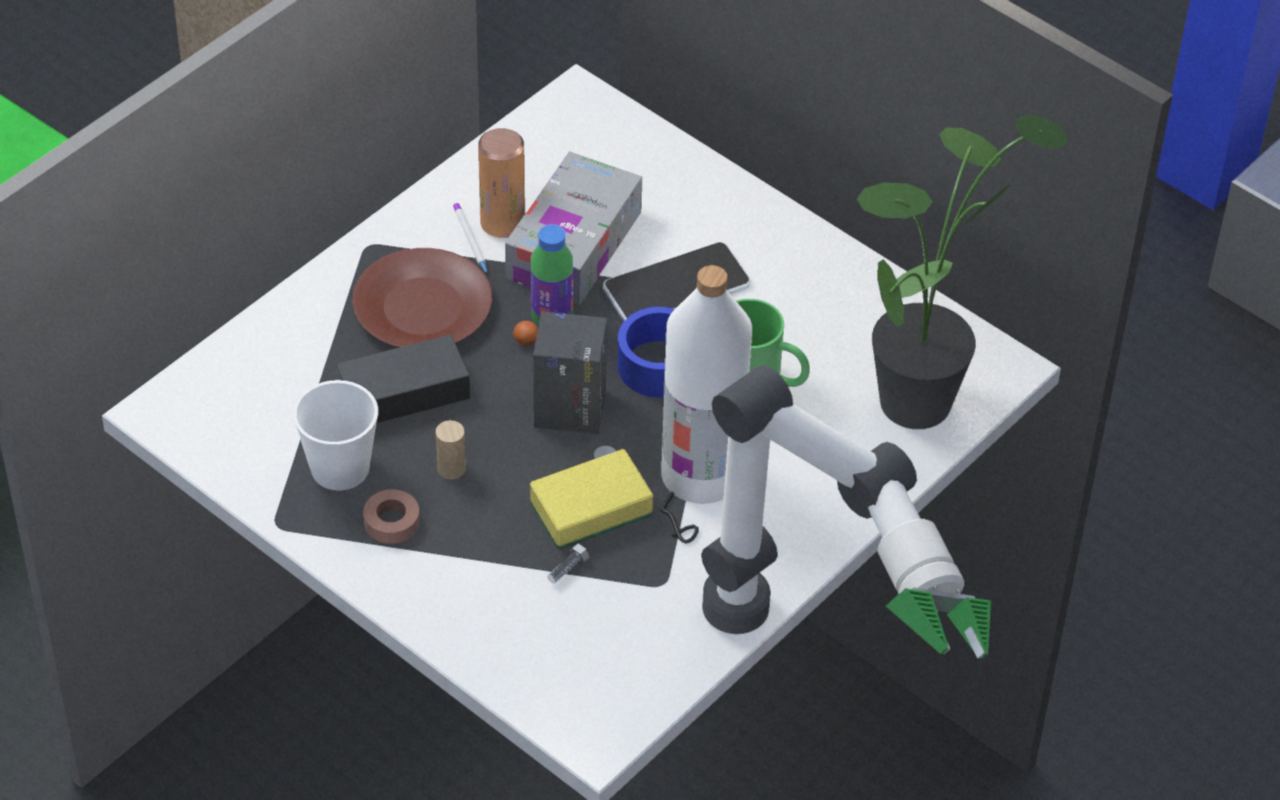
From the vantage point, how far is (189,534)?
4016mm

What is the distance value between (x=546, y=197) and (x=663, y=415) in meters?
0.383

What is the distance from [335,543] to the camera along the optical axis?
10.763 feet

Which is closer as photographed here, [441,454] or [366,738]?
[441,454]

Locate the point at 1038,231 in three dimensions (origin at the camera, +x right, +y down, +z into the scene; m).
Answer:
(0.454, -0.192, 3.509)

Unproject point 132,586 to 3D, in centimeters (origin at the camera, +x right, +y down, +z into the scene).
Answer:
(-65.5, 24.1, 397.5)

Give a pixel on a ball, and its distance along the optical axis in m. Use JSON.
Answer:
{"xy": [525, 333], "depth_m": 3.451}

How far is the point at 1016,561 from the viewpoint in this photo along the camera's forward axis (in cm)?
391.6

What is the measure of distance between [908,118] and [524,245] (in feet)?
1.541

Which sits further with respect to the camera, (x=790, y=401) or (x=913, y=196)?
(x=913, y=196)

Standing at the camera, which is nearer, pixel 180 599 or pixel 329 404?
pixel 329 404

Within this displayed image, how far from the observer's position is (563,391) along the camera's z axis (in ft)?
10.956

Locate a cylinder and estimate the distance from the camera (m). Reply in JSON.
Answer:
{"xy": [450, 449], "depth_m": 3.303}

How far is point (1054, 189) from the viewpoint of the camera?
11.312ft

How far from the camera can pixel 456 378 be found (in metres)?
3.384

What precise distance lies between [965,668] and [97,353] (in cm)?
126.1

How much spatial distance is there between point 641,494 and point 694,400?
5.62 inches

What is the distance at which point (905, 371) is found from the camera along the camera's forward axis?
3.320 metres

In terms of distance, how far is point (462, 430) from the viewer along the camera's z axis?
3305mm
